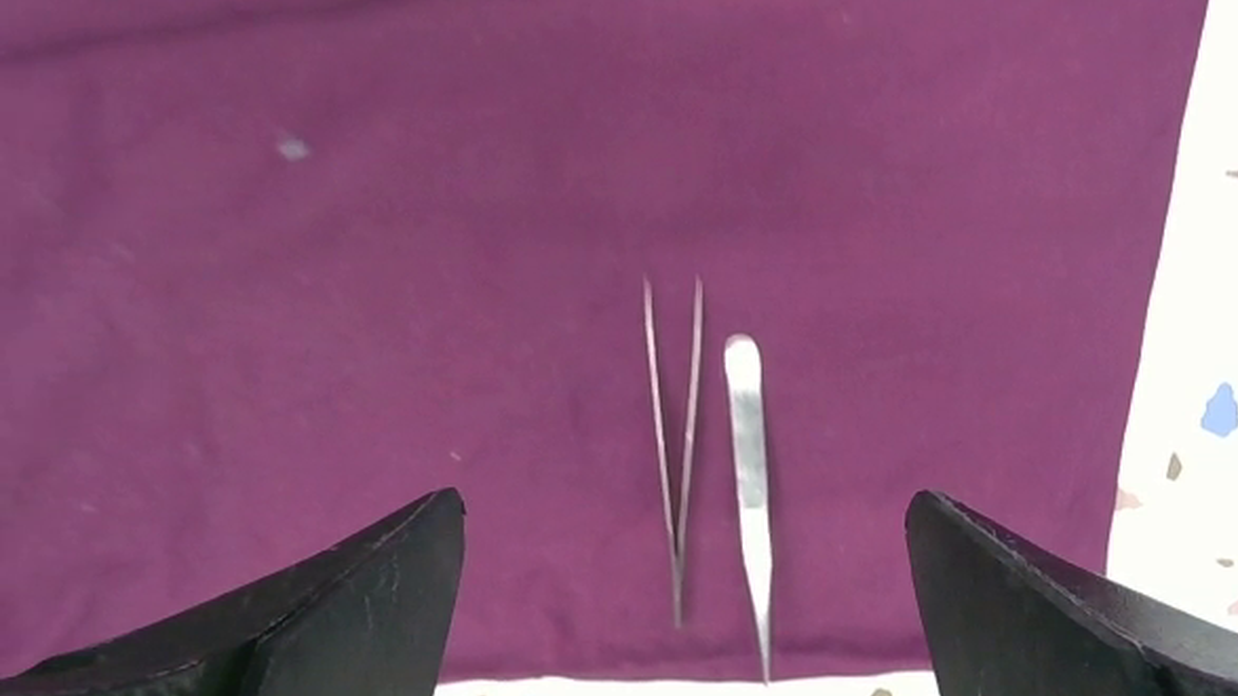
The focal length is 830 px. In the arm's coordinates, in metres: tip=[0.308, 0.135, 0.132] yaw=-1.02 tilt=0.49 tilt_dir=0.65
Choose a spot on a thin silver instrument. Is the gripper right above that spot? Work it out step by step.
Thin silver instrument: at (743, 355)
Where the gripper would land: (709, 322)
Offset right in the image ≈ 0.011 m
Offset up in the image ≈ -0.011 m
Image right, in the arm's axes = (cos(yaw), sin(yaw)) = (cos(-1.02), sin(-1.02)) = (0.523, -0.852)
Image up, in the arm's axes = (-sin(yaw), cos(yaw)) = (0.852, 0.523)
Move = offset right · image right + offset up · image up = 0.011 · (0.523, -0.852) + (-0.011) · (0.852, 0.523) = (-0.004, -0.015) m
New position = tip + move = (0.308, 0.135) + (-0.004, -0.015) = (0.304, 0.120) m
Length of the move = √((-0.004)² + (-0.015)²) = 0.016 m
Lined up (within 0.02 m)? 0.016 < 0.02, so yes
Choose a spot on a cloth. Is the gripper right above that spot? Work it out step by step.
Cloth: at (353, 161)
Where the gripper would land: (709, 322)
Offset right in the image ≈ -0.104 m
Offset up in the image ≈ 0.049 m
Image right, in the arm's axes = (cos(yaw), sin(yaw)) = (cos(-1.02), sin(-1.02)) = (0.523, -0.852)
Image up, in the arm's axes = (-sin(yaw), cos(yaw)) = (0.852, 0.523)
Move = offset right · image right + offset up · image up = -0.104 · (0.523, -0.852) + 0.049 · (0.852, 0.523) = (-0.013, 0.114) m
New position = tip + move = (0.308, 0.135) + (-0.013, 0.114) = (0.295, 0.249) m
Length of the move = √((-0.013)² + 0.114²) = 0.115 m
Lined up (within 0.02 m)? 0.115 ≥ 0.02, so no
